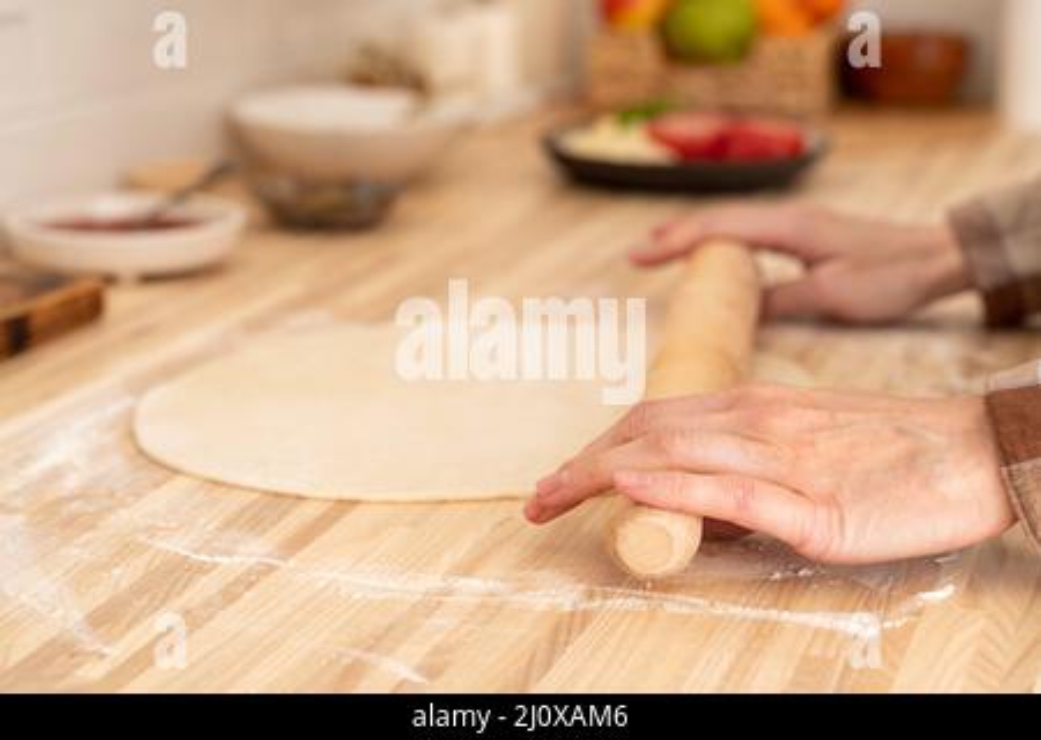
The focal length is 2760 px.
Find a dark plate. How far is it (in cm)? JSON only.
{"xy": [683, 169], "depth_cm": 221.5}
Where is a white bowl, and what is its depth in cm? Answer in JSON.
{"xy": [343, 132], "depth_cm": 216.9}
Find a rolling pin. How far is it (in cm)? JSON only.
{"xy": [683, 373], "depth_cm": 154.3}
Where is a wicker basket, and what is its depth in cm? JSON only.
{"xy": [718, 84], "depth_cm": 265.5}
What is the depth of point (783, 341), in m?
1.82
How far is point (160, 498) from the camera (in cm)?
152.8
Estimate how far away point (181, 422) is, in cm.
162.5
